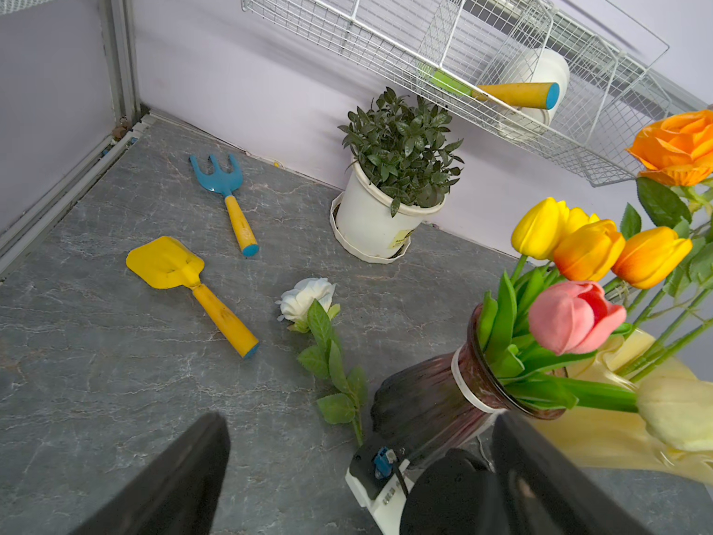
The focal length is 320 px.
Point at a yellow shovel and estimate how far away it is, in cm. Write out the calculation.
Position in the image: (162, 262)
Edge pixels: (142, 246), (252, 333)
Size in pixels = sqrt((252 - 142)^2 + (333 - 246)^2) = 140 px
True size: about 17.9 cm
Depth = focal length * true size / size in pixels = 320 * 17.9 / 140 = 40.9 cm
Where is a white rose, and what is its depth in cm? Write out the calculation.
Position in the image: (312, 290)
Edge pixels: (278, 317), (334, 284)
Size in pixels = sqrt((334 - 278)^2 + (317 - 284)^2) = 65 px
True size: about 8.1 cm
Depth = focal length * true size / size in pixels = 320 * 8.1 / 65 = 39.9 cm
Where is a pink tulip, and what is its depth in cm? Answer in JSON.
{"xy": [574, 319], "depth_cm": 16.5}
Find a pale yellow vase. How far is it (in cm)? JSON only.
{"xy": [602, 438], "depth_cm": 30.1}
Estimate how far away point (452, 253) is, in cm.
67.9
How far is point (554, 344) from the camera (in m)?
0.179
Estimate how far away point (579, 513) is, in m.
0.061
